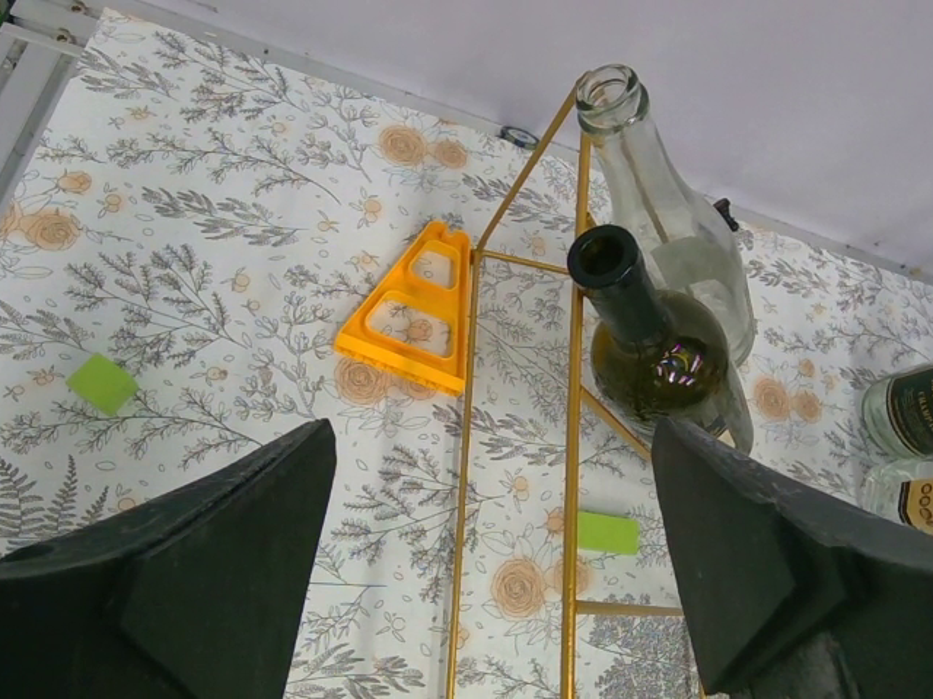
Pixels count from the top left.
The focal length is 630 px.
Operator: How wide does the green cube at pixel [102, 385] measure, in meters? Leave out the unit.
Robot: 0.03
Operator: Give an estimate of the distance between the orange triangle at pixel [407, 290] and the green cube at pixel [102, 385]. Use meters. Leave out the unit.
Robot: 0.20
Operator: Okay, the dark bottle versus the orange triangle: which one's closer to the camera?
Robot: dark bottle
Operator: What's the distance from my viewpoint to the green cube at pixel [102, 385], in meters? Leave out the unit.
Robot: 0.37
